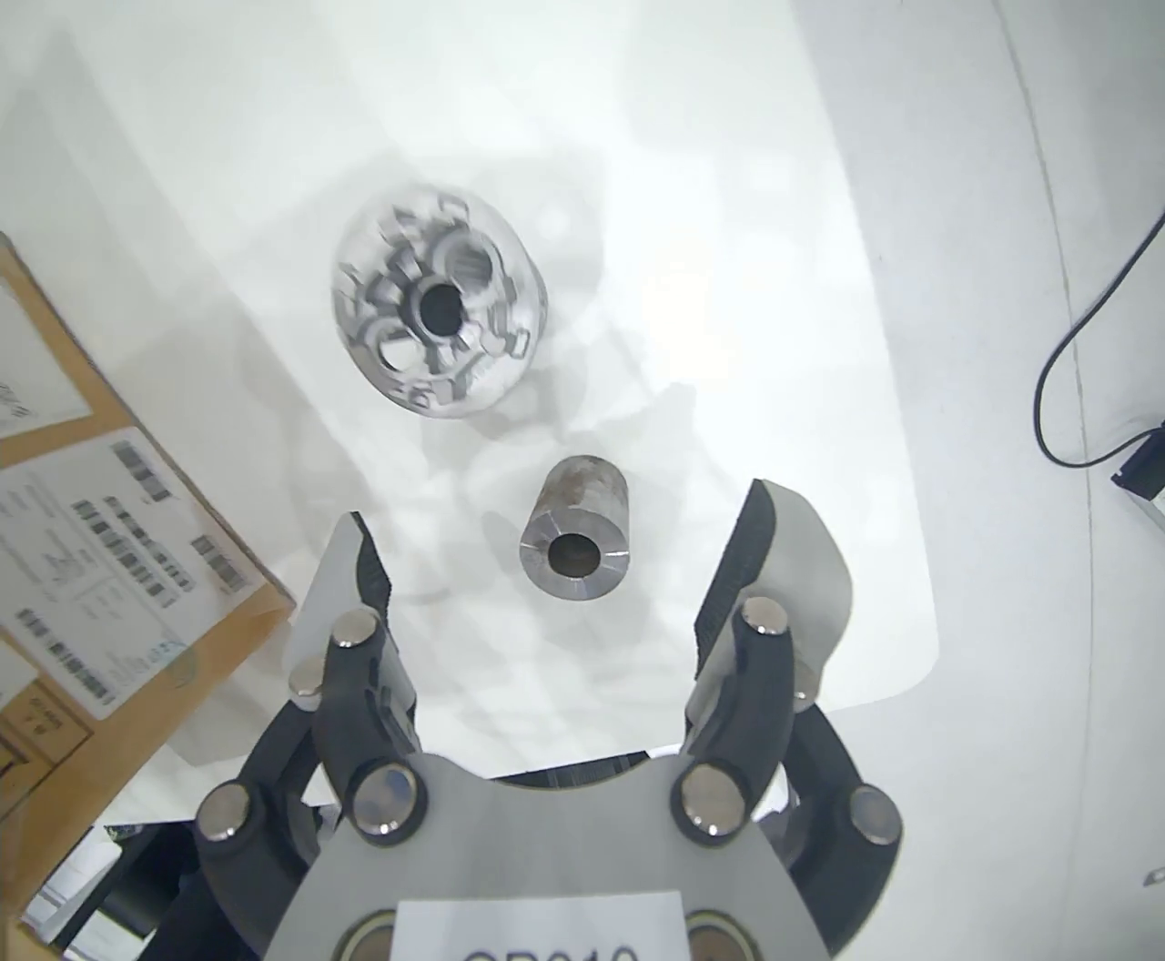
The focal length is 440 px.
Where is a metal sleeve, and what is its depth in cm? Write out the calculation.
Position in the image: (584, 511)
Edge pixels: (525, 528), (629, 528)
Size in pixels = 629 - 525 = 104 px
Physical size ≈ 3.5 cm
Distance = focal length × physical size / size in pixels = 440 × 3.5 / 104 = 14.8 cm
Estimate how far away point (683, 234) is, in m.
0.151
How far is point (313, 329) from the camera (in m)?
0.181
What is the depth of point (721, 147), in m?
0.140
